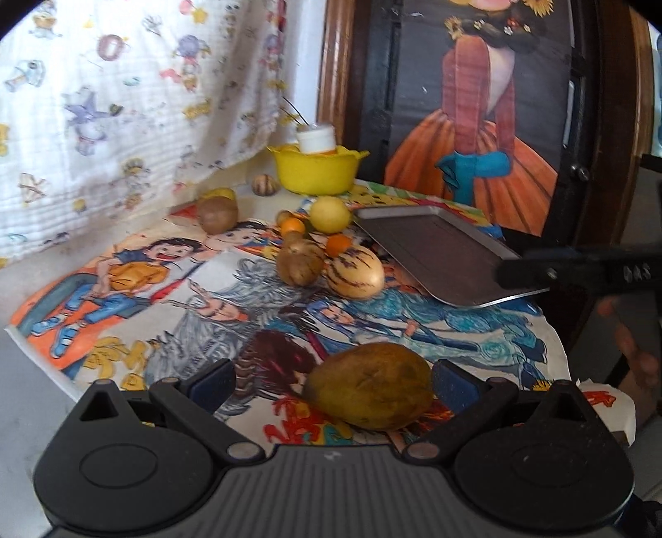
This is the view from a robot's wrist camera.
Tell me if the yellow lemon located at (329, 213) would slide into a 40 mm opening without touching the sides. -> No
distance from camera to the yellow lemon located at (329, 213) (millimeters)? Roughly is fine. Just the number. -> 430
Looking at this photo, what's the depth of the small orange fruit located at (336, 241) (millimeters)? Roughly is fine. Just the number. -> 369
